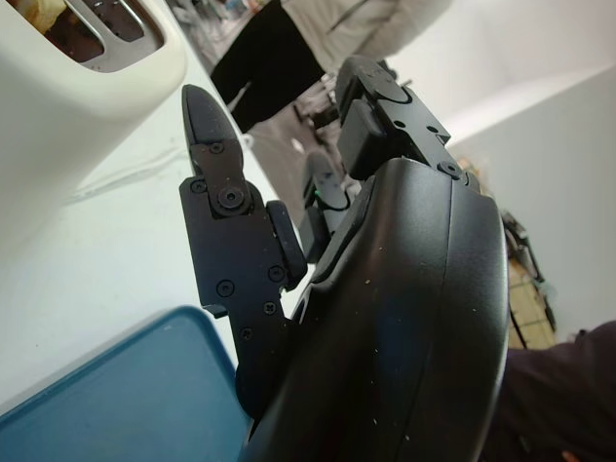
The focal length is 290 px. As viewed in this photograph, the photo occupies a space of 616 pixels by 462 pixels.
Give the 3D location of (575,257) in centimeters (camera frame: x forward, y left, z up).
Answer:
(237.0, -213.1, -21.3)

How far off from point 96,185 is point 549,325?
6.783 ft

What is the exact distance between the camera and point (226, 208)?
0.079 meters

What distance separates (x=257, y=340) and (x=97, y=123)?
10.5cm

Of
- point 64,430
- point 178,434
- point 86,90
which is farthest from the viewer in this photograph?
point 178,434

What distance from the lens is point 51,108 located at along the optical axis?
9.7 centimetres

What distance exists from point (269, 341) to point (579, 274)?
125.04 inches

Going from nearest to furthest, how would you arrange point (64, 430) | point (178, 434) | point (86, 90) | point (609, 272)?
point (86, 90)
point (64, 430)
point (178, 434)
point (609, 272)

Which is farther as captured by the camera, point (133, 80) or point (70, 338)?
point (70, 338)

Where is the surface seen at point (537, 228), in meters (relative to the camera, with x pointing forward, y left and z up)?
(2.438, -1.874, 0.021)

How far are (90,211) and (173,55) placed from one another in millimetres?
184

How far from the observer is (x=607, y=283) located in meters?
2.313

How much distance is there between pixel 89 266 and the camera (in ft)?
0.769

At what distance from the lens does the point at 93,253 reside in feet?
0.795

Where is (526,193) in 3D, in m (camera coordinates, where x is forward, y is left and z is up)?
(2.453, -1.801, 0.310)

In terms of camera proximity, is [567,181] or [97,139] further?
[567,181]

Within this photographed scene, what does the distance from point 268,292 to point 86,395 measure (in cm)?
21.4

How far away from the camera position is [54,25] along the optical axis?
3.97 inches

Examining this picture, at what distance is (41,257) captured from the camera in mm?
208

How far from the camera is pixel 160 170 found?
1.158ft

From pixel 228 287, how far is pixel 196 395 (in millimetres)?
252

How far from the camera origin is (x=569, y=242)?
238.0cm

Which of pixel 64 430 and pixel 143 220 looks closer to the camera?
pixel 64 430
